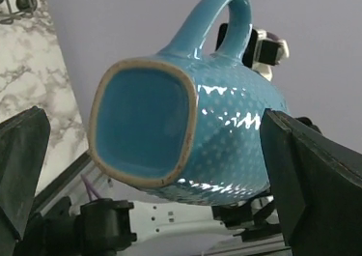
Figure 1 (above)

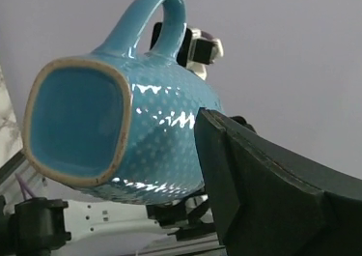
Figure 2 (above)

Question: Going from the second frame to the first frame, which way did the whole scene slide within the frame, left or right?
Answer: right

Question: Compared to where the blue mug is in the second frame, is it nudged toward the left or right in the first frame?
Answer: right

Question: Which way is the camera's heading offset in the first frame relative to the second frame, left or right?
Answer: left

